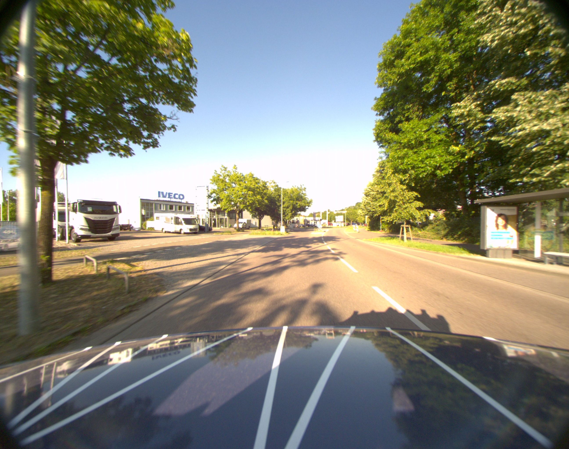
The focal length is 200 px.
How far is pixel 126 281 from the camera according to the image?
5.83 m

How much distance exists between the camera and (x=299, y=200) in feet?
207

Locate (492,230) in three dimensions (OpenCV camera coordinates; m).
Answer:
(8.56, 0.16, 8.25)

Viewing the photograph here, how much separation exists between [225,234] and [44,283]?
2342 centimetres

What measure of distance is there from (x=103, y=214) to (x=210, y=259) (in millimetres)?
12716

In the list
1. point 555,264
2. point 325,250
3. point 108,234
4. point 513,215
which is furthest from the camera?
point 108,234

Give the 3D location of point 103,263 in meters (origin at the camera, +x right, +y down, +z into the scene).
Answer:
(-7.45, 1.52, 8.18)

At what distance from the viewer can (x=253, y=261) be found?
906 centimetres

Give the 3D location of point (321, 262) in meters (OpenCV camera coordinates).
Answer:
(1.55, 1.53, 8.59)

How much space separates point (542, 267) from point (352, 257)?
666cm

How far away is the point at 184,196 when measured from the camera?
44.0 metres

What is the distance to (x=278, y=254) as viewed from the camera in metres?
11.0

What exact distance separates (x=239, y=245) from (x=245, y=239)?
18.1 ft

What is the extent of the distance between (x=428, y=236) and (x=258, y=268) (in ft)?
59.0

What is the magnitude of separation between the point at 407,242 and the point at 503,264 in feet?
27.3

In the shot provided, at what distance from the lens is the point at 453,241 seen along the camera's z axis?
15671 mm

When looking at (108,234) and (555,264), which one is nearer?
(555,264)

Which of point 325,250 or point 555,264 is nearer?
point 555,264

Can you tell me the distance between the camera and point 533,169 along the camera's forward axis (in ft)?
26.1

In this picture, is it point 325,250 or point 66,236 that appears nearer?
point 325,250

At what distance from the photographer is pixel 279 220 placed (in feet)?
125

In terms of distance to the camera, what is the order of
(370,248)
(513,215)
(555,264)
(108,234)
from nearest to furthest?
(555,264) < (513,215) < (370,248) < (108,234)

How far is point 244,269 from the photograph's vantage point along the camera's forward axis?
759 cm
